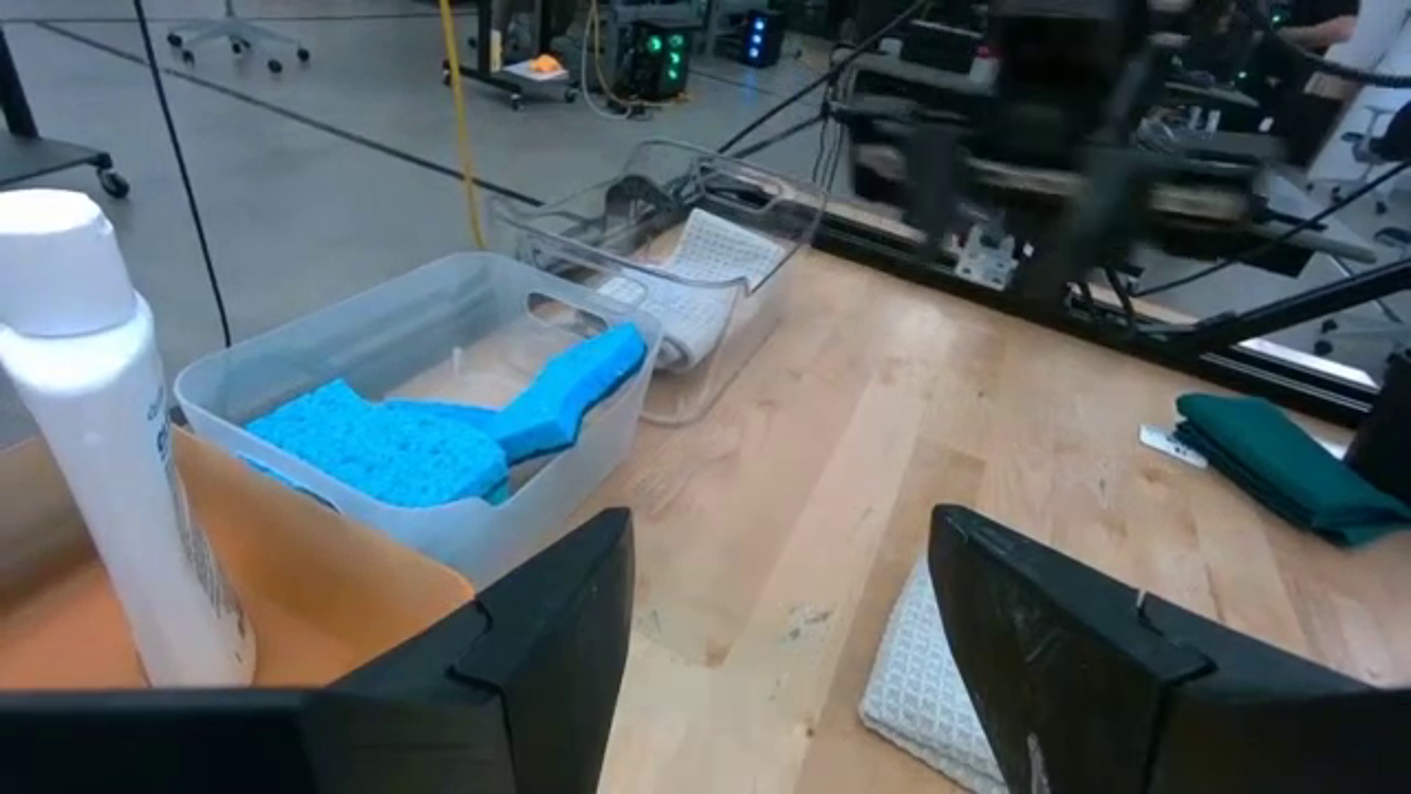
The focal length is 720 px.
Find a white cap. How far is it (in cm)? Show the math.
Pixel: (67, 285)
Endpoints: (68, 192), (68, 334)
Size in the image = 334 - 192 = 142 px
Real size ≈ 3.4 cm
Distance = focal length · real size / size in the image = 720 · 3.4 / 142 = 17.2 cm
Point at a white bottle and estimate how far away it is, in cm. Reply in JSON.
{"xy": [80, 362], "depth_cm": 17.3}
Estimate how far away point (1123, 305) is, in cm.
70.4
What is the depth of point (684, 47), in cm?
506.4
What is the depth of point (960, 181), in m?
0.33
